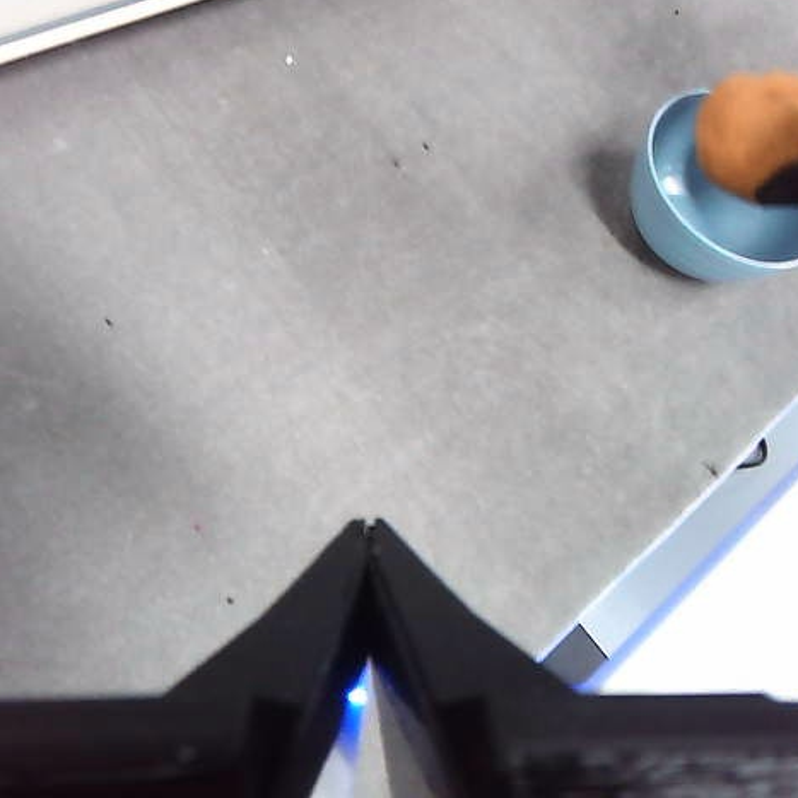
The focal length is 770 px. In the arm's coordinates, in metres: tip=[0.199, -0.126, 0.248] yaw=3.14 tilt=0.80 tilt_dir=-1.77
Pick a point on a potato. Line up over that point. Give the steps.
Potato: pixel (759, 129)
Spot straight below the gripper: (264, 683)
Error right in the picture ≈ 0.198 m
Error up in the picture ≈ 0.221 m
Picture right, in the arm's axes = (cos(yaw), sin(yaw)) = (cos(3.14), sin(3.14)) = (-1.000, 0.002)
Picture up, in the arm's axes = (-sin(yaw), cos(yaw)) = (-0.002, -1.000)
Move = error right × picture right + error up × picture up = 0.198 × (-1.000, 0.002) + 0.221 × (-0.002, -1.000) = (-0.198, -0.221) m
Target = tip + move = (0.199, -0.126) + (-0.198, -0.221) = (0.001, -0.347) m
Length of the move = √((-0.198)² + (-0.221)²) = 0.297 m
Already lined up (within 0.02 m)? 0.297 ≥ 0.02, so no
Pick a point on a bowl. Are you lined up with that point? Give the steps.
Bowl: pixel (696, 236)
Spot straight below the gripper: (264, 683)
Error right in the picture ≈ 0.223 m
Error up in the picture ≈ 0.229 m
Picture right, in the arm's axes = (cos(yaw), sin(yaw)) = (cos(3.14), sin(3.14)) = (-1.000, 0.002)
Picture up, in the arm's axes = (-sin(yaw), cos(yaw)) = (-0.002, -1.000)
Move = error right × picture right + error up × picture up = 0.223 × (-1.000, 0.002) + 0.229 × (-0.002, -1.000) = (-0.223, -0.229) m
Target = tip + move = (0.199, -0.126) + (-0.223, -0.229) = (-0.024, -0.355) m
Length of the move = √((-0.223)² + (-0.229)²) = 0.320 m
Lined up (within 0.02 m)? 0.320 ≥ 0.02, so no
